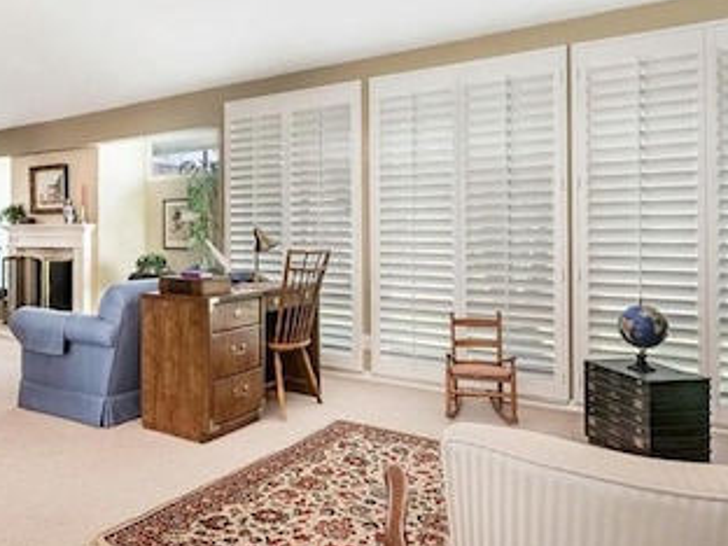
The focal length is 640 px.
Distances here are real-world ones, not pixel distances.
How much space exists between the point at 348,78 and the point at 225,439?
3.00 m

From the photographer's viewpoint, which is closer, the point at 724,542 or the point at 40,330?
the point at 724,542

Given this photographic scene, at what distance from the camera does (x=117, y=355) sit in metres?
3.77

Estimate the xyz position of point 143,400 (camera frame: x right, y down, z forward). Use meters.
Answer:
(-1.34, 0.77, 3.74)

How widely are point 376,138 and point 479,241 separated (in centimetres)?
111

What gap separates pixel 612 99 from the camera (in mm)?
4327

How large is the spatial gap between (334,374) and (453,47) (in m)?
2.67

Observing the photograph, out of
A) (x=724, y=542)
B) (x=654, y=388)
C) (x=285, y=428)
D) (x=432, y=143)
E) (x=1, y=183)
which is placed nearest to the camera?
(x=724, y=542)

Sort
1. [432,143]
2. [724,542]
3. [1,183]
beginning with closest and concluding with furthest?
[724,542]
[432,143]
[1,183]

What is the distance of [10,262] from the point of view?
294 inches

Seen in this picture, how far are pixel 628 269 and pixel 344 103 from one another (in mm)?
2347

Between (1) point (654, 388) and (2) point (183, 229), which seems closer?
(1) point (654, 388)

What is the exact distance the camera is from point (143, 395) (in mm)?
3740

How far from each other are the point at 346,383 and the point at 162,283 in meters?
1.90

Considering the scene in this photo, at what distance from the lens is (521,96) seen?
4.57 meters

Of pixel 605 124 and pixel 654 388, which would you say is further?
pixel 605 124

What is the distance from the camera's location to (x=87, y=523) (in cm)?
251

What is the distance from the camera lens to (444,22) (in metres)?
4.46

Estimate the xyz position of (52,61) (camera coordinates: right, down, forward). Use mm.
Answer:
(-2870, -1949, 5402)

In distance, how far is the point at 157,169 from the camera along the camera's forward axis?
7.52 m

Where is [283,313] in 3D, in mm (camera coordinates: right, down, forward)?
(-566, 269, 4312)

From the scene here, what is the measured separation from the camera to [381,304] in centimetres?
511

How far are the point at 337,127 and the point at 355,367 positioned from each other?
1939 mm
